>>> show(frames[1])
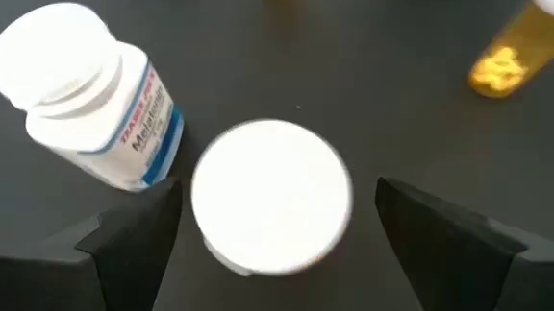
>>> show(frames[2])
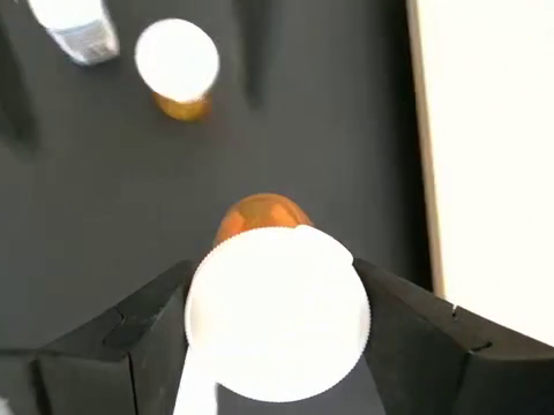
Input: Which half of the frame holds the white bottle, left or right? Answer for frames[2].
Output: left
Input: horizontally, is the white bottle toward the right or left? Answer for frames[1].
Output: left
